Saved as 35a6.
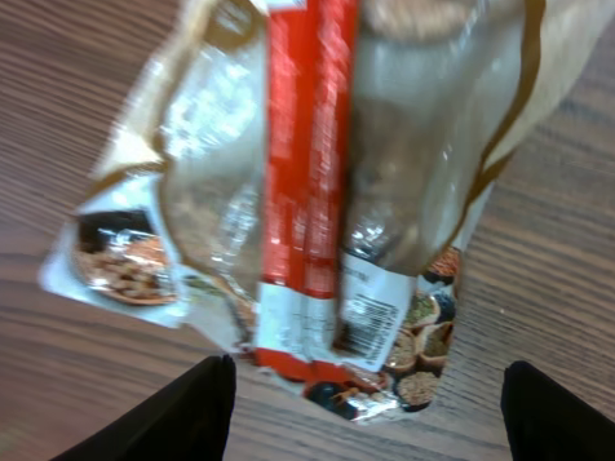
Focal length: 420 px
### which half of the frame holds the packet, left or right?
right

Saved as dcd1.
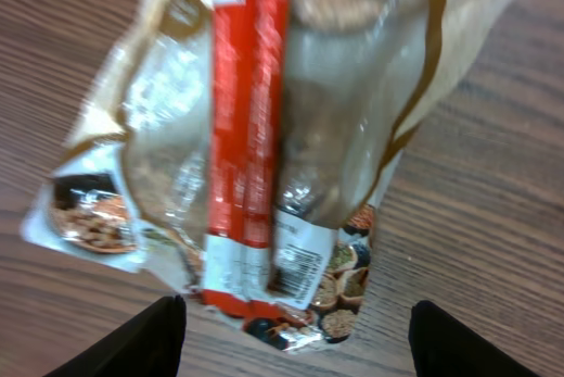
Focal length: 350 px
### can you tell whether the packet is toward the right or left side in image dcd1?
right

